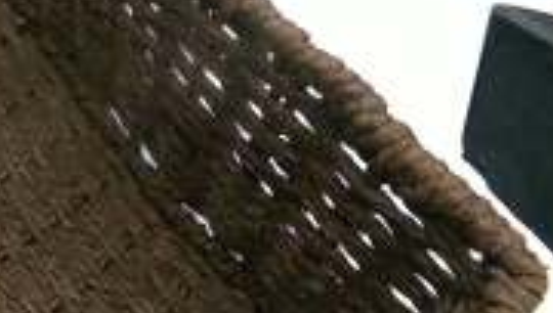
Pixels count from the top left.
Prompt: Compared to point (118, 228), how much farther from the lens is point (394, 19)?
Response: approximately 0.095 metres

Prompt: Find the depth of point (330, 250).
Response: approximately 0.185 metres

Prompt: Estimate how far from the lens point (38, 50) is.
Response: approximately 0.266 metres

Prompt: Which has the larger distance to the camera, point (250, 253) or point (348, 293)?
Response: point (250, 253)

